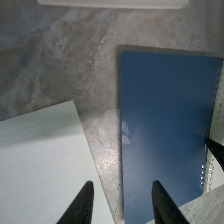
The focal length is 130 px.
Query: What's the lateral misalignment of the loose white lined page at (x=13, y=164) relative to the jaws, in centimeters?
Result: Estimate: 10cm left.
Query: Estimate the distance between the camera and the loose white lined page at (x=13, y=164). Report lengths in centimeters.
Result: That's 12cm.
